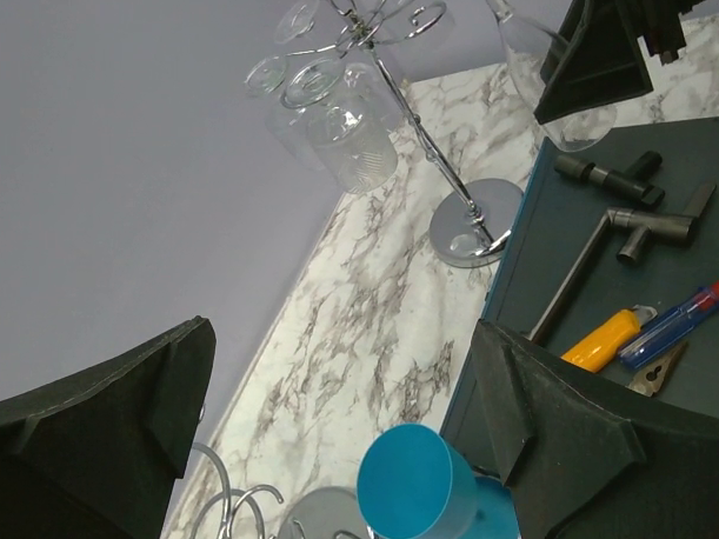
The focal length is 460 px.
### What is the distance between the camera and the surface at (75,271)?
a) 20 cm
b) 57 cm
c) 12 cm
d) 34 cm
b)

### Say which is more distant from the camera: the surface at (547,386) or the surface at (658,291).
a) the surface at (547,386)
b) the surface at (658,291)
b)

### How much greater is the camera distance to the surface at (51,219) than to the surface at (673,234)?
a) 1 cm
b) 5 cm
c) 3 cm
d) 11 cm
d)

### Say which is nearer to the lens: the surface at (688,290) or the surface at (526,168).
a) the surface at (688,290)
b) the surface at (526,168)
a)

